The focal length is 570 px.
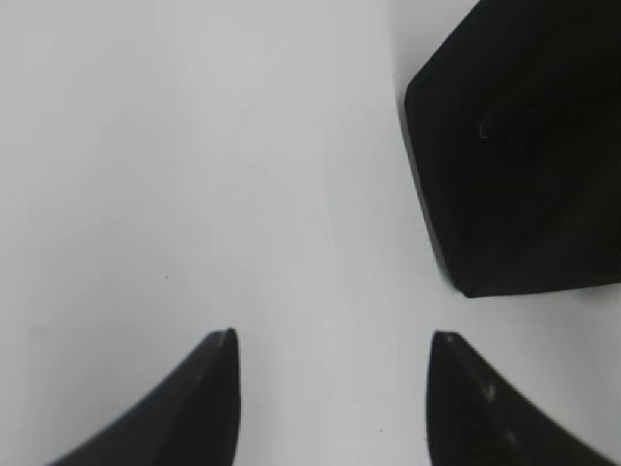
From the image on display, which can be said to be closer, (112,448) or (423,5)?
(112,448)

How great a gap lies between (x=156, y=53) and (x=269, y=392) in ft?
0.72

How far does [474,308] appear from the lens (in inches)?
12.50

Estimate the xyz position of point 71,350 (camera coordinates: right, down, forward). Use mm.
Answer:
(-119, 59, 291)

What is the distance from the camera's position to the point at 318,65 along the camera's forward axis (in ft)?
1.21

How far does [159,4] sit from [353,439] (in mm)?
295

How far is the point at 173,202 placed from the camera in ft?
1.06

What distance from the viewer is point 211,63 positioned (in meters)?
0.36

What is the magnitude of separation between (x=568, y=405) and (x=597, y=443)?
0.91 inches

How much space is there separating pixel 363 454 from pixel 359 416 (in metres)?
0.02

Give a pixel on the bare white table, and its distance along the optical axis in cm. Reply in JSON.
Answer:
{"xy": [173, 155], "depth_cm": 33.5}

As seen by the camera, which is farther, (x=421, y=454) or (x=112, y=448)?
(x=421, y=454)

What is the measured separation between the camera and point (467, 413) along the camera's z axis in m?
0.09

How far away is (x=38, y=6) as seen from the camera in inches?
14.36

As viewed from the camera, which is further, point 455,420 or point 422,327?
point 422,327

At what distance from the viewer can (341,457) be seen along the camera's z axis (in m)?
0.28

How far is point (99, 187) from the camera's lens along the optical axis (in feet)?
1.06

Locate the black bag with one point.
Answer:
[531, 132]

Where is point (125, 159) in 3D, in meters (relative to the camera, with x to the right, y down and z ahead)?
(-0.106, -0.042, 0.331)
